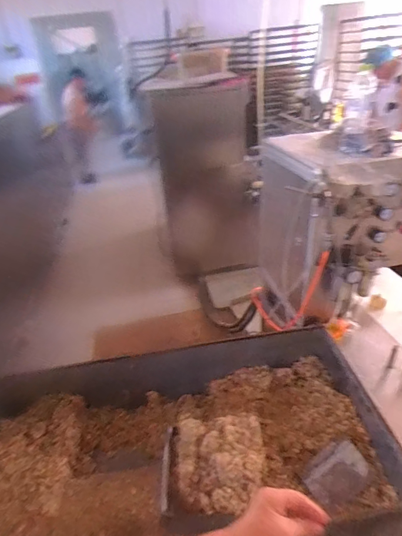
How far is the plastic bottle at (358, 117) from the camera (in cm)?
95.6
